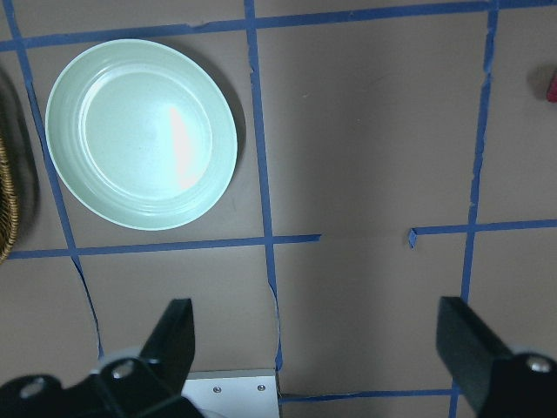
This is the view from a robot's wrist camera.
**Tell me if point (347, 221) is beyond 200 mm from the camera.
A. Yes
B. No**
A

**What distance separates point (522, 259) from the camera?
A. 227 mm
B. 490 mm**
B

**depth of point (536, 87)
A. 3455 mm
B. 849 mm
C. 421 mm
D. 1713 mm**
C

